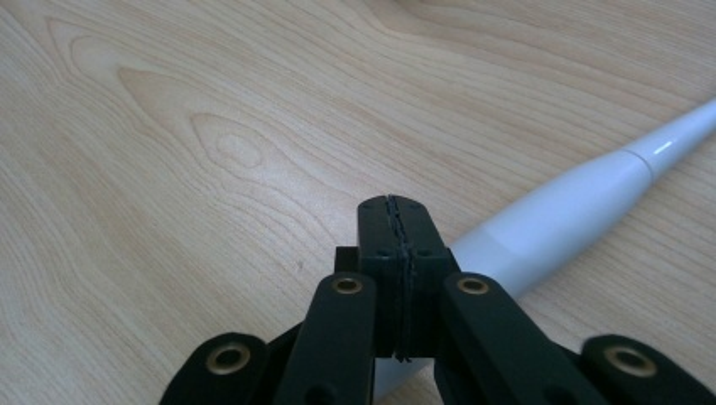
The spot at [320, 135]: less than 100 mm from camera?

No.

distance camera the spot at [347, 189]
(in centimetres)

About 14.5 cm.

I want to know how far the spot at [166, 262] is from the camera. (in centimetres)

About 13.8 cm.

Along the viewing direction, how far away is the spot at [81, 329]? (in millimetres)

About 130 mm.

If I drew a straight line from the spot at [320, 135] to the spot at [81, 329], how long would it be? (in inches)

About 4.5 in.

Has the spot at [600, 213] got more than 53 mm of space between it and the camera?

Yes.

